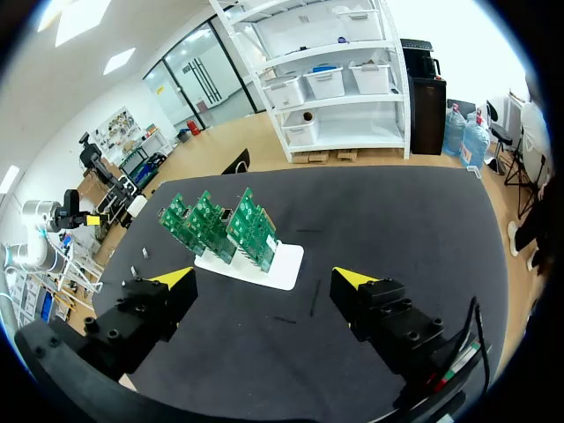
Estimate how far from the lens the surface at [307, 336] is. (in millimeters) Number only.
205
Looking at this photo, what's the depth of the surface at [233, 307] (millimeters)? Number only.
275
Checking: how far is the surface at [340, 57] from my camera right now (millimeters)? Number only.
1155
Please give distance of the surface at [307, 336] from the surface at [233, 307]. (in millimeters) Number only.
131
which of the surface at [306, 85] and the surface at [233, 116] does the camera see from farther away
surface at [233, 116]
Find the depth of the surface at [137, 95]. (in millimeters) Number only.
3004
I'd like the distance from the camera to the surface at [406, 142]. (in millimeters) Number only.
1132
